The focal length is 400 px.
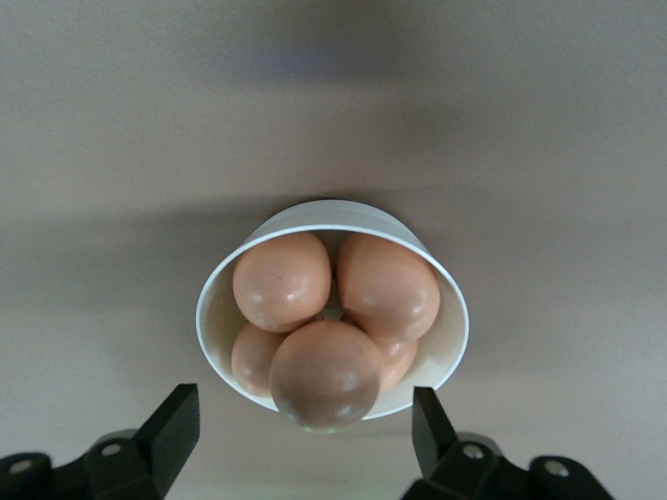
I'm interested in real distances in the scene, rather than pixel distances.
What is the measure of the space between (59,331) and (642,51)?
1.073 feet

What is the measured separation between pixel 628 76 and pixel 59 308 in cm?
30.7

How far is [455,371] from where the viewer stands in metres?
0.260

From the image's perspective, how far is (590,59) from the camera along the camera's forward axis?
0.515 feet

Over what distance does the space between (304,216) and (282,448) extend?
227 mm

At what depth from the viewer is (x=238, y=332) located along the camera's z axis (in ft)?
0.663

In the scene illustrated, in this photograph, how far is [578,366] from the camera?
25.6 centimetres

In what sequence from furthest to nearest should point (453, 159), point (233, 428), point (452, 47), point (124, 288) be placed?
point (233, 428) > point (124, 288) > point (453, 159) > point (452, 47)

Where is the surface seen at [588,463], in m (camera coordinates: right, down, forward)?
(0.201, 0.169, 0.319)

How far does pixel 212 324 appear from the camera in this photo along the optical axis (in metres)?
0.186

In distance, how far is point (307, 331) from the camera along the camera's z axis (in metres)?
0.157

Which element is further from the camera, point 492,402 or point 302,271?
point 492,402

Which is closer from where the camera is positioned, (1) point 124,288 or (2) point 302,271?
(2) point 302,271

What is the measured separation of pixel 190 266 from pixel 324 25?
135 mm

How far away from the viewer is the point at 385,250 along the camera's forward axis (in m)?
0.163

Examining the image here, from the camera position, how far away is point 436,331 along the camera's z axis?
0.192 metres

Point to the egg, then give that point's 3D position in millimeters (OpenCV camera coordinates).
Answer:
[325,374], at (-4, 45, 147)

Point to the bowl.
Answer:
[442,324]

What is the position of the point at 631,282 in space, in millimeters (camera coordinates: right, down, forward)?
(161, 17, 218)
